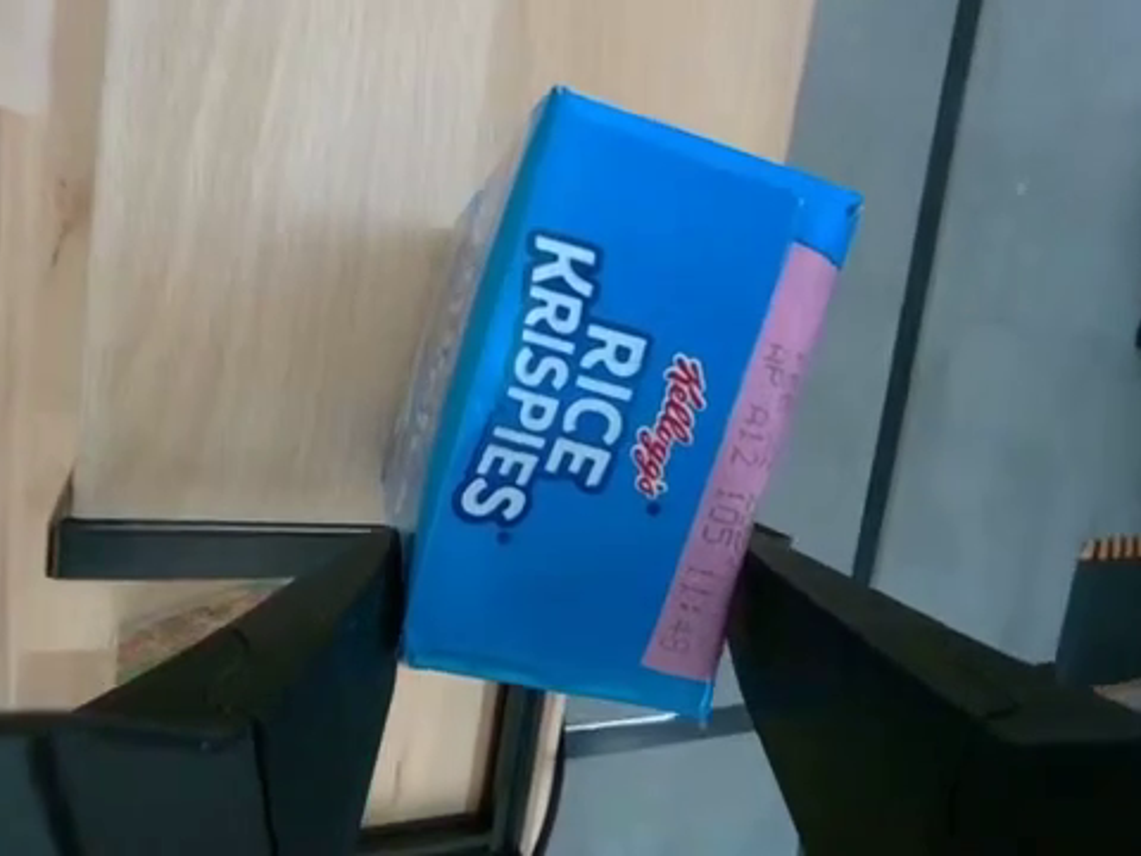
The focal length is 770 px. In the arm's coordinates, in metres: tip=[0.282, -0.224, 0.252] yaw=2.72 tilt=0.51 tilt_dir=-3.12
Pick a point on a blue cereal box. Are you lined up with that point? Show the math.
Blue cereal box: pixel (619, 336)
Spot straight below the gripper: (570, 565)
Error right in the image ≈ -0.004 m
Error up in the image ≈ 0.032 m
Image right, in the arm's axes = (cos(yaw), sin(yaw)) = (cos(2.72), sin(2.72)) = (-0.912, 0.409)
Image up, in the arm's axes = (-sin(yaw), cos(yaw)) = (-0.409, -0.912)
Move = error right * image right + error up * image up = -0.004 * (-0.912, 0.409) + 0.032 * (-0.409, -0.912) = (-0.009, -0.031) m
Target = tip + move = (0.282, -0.224) + (-0.009, -0.031) = (0.273, -0.255) m
Length of the move = sqrt((-0.009)^2 + (-0.031)^2) = 0.032 m
Lined up (within 0.02 m)? 0.032 >= 0.02, so no
